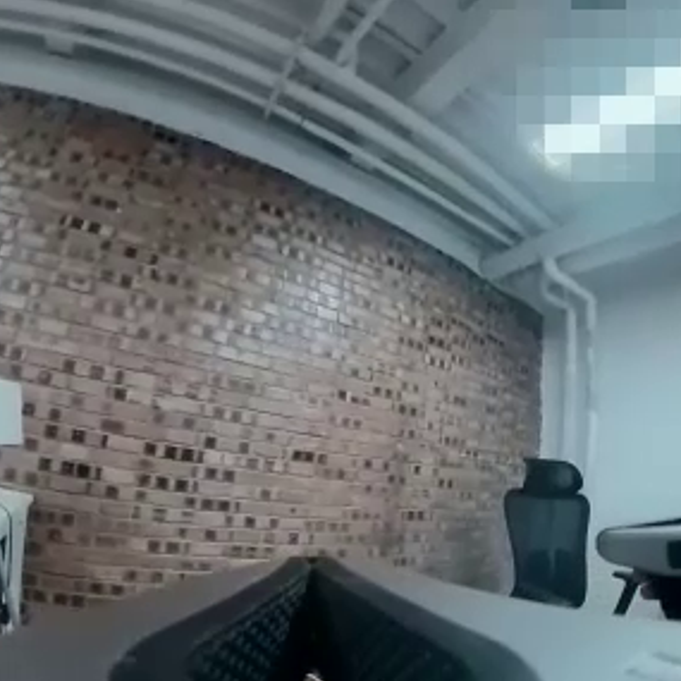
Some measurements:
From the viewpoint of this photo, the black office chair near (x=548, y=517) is 140.7 cm away.
